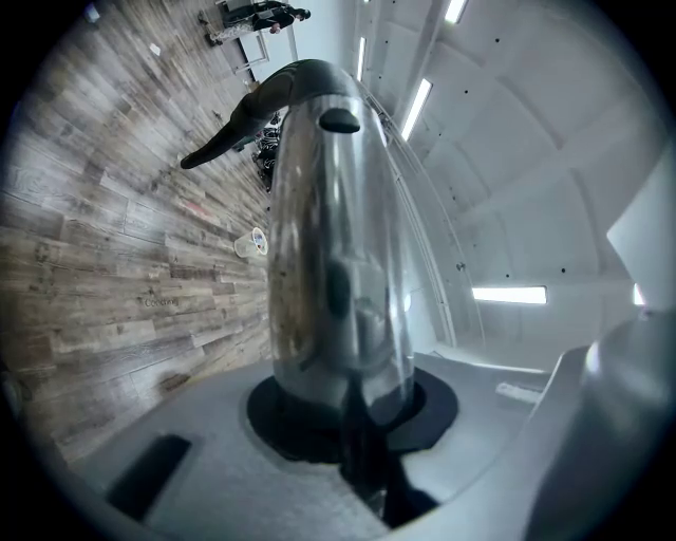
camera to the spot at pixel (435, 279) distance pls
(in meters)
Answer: roughly 2.983 m
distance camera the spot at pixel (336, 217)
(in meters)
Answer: roughly 0.063 m
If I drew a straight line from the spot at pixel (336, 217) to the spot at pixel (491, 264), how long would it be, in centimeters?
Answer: roughly 377.6 cm
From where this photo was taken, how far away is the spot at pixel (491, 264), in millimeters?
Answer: roughly 2478 mm
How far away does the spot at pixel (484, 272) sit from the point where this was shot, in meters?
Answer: roughly 2.691 m
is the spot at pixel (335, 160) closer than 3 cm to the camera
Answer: no
